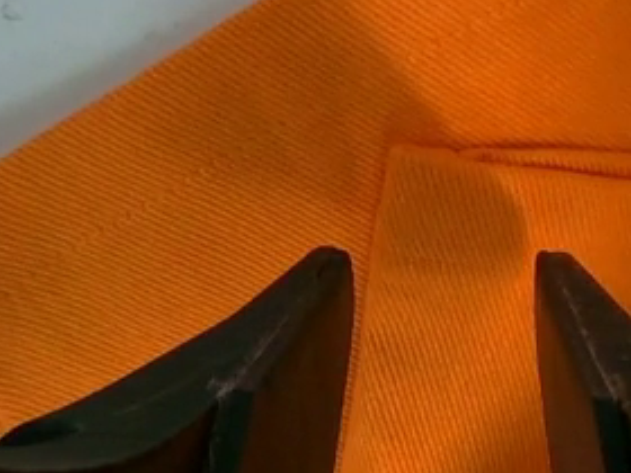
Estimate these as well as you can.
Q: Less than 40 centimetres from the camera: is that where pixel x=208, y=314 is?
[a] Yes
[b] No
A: a
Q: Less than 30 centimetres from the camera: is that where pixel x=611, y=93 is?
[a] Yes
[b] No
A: a
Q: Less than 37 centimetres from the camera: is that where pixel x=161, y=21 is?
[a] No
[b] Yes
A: b
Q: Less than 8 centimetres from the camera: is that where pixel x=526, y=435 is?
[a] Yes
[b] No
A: b
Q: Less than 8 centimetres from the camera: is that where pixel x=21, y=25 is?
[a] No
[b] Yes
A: a
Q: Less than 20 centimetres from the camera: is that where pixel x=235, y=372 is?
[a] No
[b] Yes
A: b
